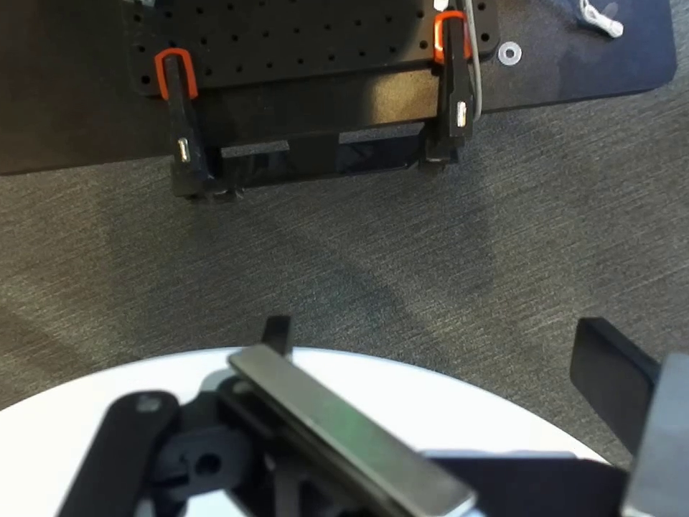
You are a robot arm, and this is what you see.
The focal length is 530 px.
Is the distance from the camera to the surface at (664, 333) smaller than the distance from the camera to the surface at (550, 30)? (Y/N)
N

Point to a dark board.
(54, 108)

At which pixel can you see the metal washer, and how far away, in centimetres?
(509, 53), 43.4 centimeters

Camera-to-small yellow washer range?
small yellow washer not found

